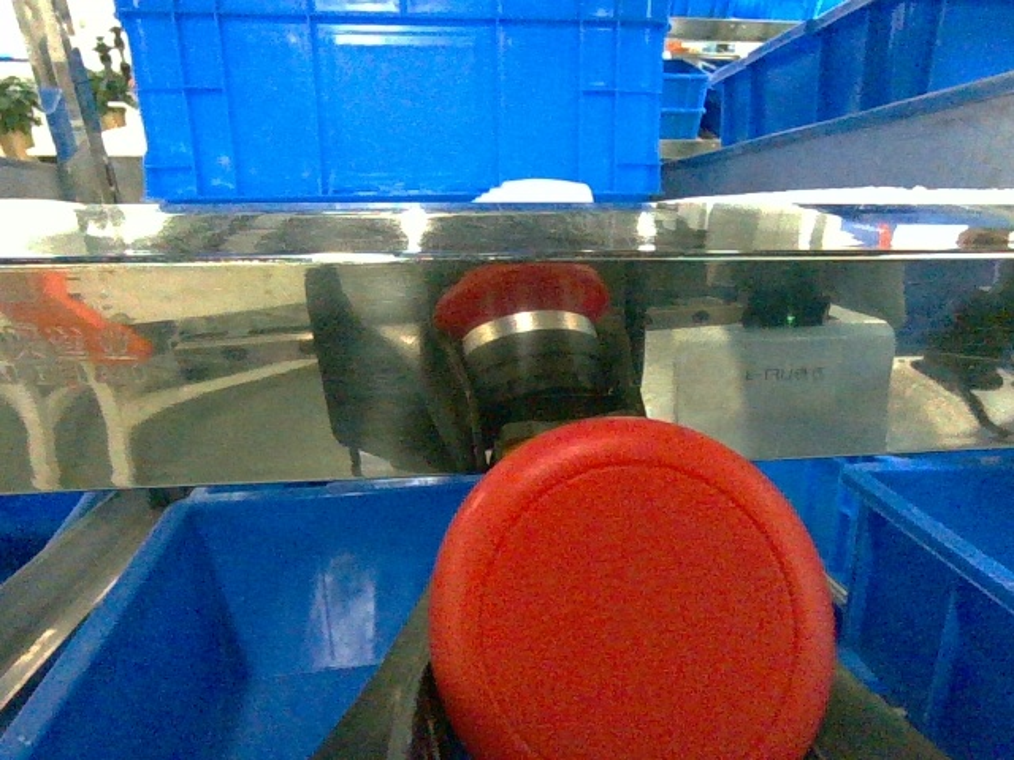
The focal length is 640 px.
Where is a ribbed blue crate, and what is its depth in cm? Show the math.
Pixel: (396, 95)
Endpoints: (140, 102), (661, 102)
Span in pixels = 661 - 140 = 521 px
Physical span ~ 39.9 cm
Depth = focal length * physical span / span in pixels = 640 * 39.9 / 521 = 49.0 cm
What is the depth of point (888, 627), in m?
0.541
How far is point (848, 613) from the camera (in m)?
0.582
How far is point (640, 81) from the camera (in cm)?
51.1
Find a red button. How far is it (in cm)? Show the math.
Pixel: (634, 594)
Endpoints: (431, 588), (829, 588)
Span in pixels = 829 - 431 = 398 px
Physical span ~ 4.0 cm
Depth = focal length * physical span / span in pixels = 640 * 4.0 / 398 = 6.4 cm
